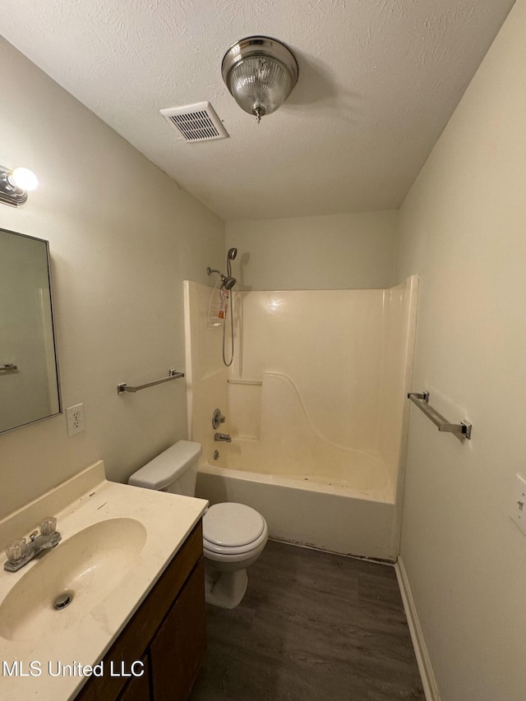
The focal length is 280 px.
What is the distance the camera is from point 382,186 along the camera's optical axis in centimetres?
184

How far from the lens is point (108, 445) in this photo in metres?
1.31

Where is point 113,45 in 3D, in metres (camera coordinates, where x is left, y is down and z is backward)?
(0.47, -0.96, -0.88)

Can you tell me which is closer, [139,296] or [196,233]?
[139,296]

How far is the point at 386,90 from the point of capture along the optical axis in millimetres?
1050

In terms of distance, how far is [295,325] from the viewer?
2512 mm

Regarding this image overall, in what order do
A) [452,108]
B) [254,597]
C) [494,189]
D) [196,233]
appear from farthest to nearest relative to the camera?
[196,233]
[254,597]
[452,108]
[494,189]

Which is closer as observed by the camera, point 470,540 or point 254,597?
point 470,540

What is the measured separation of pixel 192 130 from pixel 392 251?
1.70 m

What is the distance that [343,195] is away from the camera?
1966 mm

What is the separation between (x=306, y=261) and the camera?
244 centimetres

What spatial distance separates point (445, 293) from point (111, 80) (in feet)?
5.00

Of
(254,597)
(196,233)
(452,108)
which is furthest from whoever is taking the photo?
(196,233)

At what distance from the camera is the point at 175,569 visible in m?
0.93

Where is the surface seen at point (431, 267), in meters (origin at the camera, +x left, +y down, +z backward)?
(-0.83, -0.41, -1.38)

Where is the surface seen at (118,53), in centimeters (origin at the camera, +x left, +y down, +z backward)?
(47, -96, -91)

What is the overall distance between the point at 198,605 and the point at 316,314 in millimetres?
2023

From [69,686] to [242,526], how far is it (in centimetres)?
106

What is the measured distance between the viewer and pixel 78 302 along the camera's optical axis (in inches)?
44.9

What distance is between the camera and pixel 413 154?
1.45 meters

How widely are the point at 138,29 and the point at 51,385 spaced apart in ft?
3.84

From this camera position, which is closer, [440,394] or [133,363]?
[440,394]

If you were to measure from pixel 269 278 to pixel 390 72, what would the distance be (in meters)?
1.64
